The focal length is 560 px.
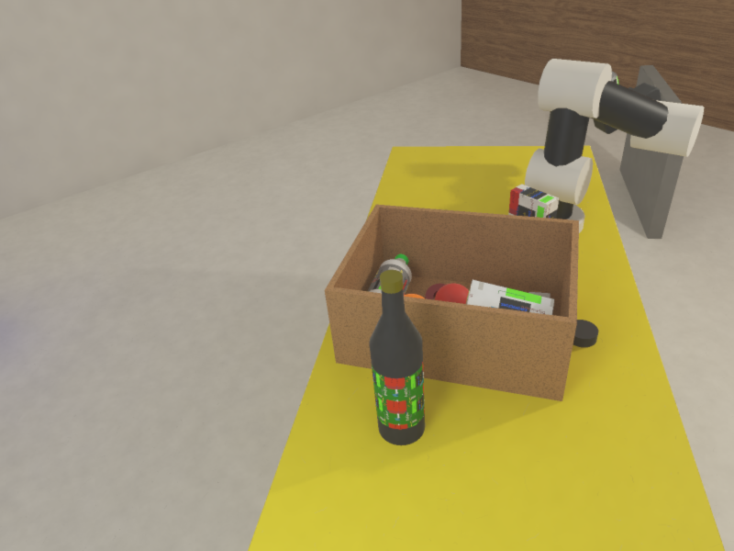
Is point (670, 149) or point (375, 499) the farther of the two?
point (670, 149)

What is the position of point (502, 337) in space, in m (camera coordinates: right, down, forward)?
(0.213, 0.098, 0.877)

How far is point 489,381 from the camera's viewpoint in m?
0.942

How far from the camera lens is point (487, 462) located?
0.836 meters

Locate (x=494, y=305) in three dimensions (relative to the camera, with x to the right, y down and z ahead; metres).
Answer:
(0.207, 0.049, 0.908)

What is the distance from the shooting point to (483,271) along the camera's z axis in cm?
116.4

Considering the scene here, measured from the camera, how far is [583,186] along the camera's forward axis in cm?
125.9

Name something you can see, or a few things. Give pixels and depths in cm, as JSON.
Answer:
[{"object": "cylinder", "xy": [585, 333], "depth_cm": 101.2}, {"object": "bottle", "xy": [397, 367], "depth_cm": 77.3}]

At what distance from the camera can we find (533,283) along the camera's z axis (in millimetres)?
1144

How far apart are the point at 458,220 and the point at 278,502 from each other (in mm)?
617

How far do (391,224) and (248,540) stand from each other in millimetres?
997

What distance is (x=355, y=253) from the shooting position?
3.391 feet

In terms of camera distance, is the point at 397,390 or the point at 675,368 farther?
the point at 675,368

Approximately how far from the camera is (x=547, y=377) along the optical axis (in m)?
0.898

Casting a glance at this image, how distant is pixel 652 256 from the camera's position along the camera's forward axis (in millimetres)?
2453

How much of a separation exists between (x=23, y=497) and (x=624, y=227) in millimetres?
2640

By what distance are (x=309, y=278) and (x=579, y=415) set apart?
5.768ft
